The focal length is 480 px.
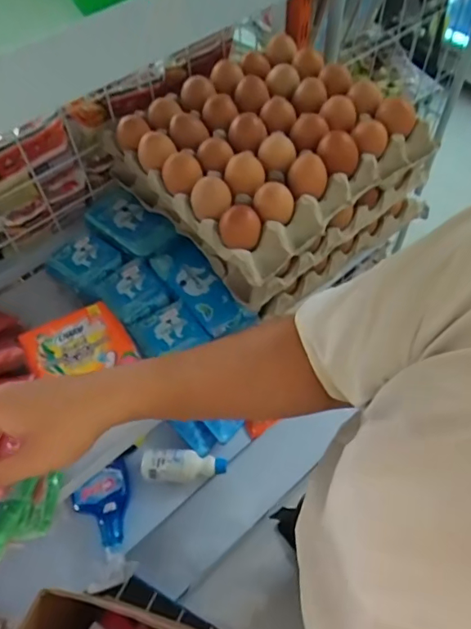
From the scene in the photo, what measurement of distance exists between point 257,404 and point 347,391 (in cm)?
9.0

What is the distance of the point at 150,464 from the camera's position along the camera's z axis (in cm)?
86.2

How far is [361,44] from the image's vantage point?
95.5 cm

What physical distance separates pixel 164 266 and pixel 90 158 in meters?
0.203

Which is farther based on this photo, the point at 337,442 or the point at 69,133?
the point at 69,133

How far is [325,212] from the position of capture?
0.528m

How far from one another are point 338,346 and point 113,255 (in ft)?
1.234

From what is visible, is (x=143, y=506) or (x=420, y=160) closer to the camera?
(x=420, y=160)

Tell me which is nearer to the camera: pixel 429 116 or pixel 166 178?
pixel 166 178

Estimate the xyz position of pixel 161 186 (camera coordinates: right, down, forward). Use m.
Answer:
(-0.083, -0.143, 0.540)

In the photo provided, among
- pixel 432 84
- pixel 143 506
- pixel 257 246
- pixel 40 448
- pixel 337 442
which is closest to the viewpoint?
pixel 40 448

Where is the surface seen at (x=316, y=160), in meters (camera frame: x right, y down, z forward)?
(0.085, -0.163, 0.510)

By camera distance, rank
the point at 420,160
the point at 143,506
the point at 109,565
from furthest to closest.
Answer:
the point at 143,506
the point at 109,565
the point at 420,160

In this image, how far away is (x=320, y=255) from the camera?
552mm

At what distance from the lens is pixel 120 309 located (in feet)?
1.855

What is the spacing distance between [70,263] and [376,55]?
0.803 meters

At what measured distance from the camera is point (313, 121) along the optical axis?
55.3 cm

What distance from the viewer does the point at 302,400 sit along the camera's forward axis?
1.378ft

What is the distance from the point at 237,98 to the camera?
0.620 metres

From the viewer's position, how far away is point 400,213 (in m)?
0.649

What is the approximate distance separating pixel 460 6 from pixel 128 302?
977 mm

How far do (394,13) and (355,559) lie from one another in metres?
1.034

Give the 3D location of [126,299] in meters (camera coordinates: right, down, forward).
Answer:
(-0.128, -0.018, 0.567)
